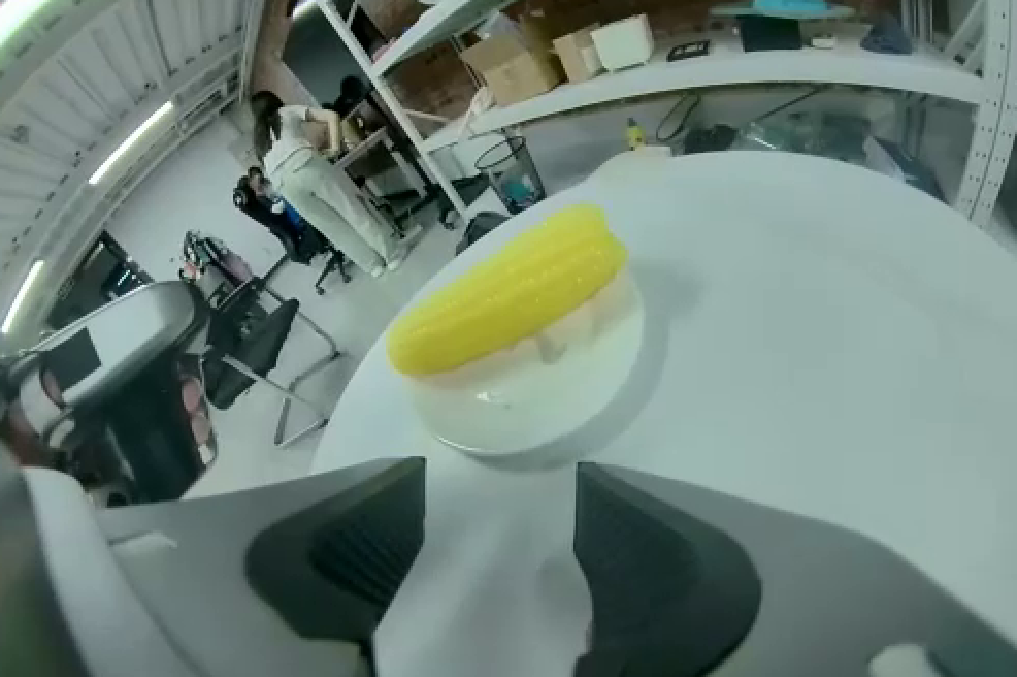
The width across the corn works out to 0.05 m.
The corn has a depth from the camera of 0.15 m.
